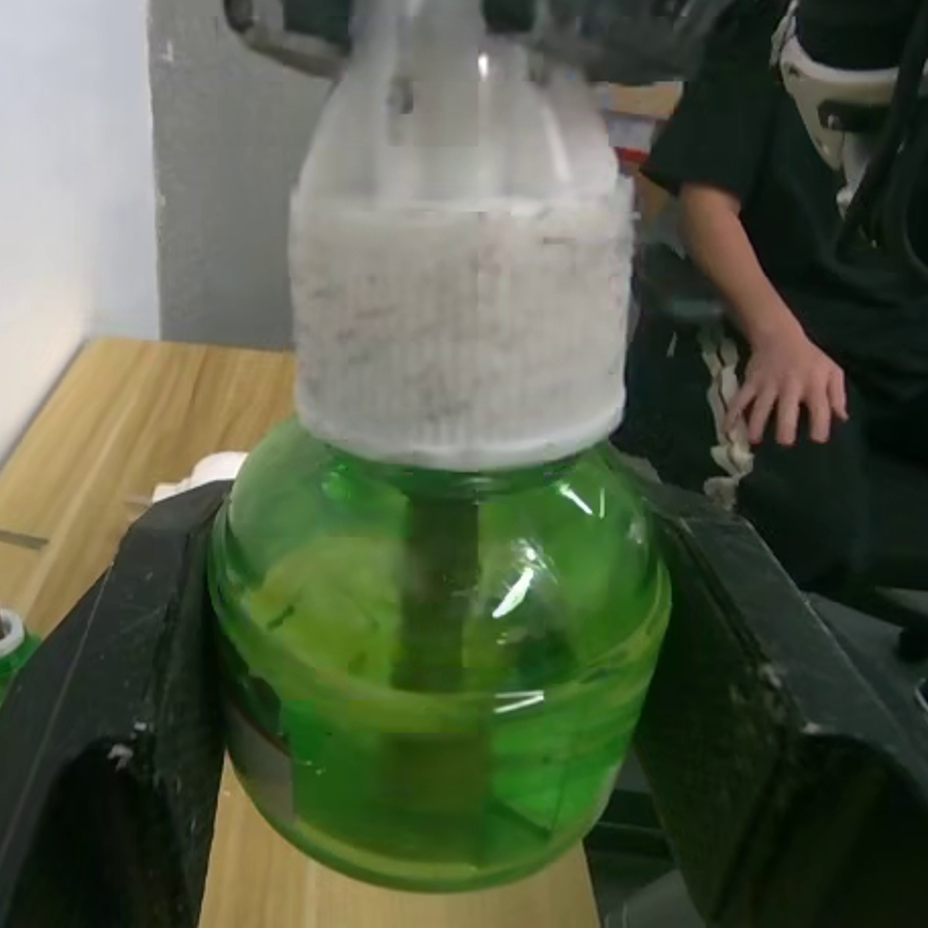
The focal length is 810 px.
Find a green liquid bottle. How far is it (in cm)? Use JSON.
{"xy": [440, 638], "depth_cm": 6.3}
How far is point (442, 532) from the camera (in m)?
0.06
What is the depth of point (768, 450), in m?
0.83
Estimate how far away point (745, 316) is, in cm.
86.1
